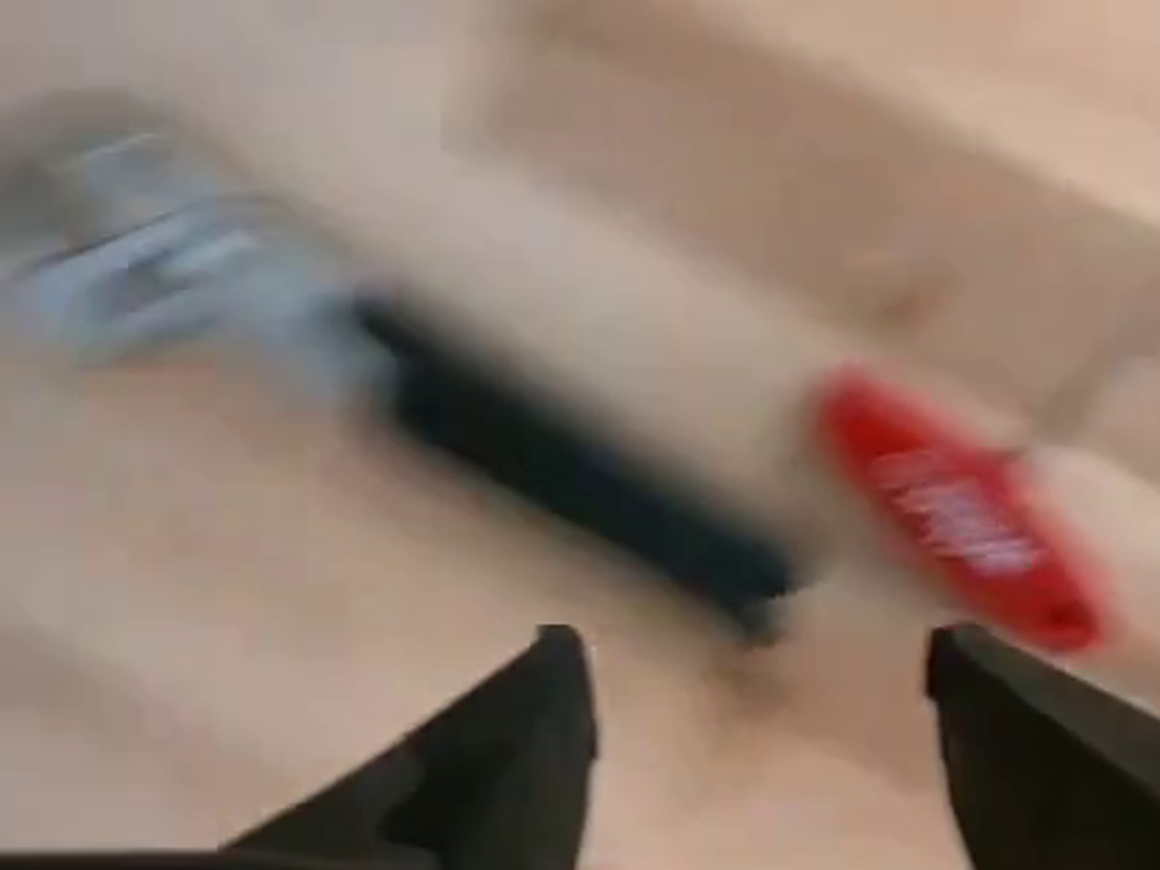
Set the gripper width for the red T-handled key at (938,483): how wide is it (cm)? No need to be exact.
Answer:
3 centimeters
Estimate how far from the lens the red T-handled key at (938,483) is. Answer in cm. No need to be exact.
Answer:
19 centimeters
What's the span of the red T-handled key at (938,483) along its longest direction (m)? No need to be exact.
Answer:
0.08 meters
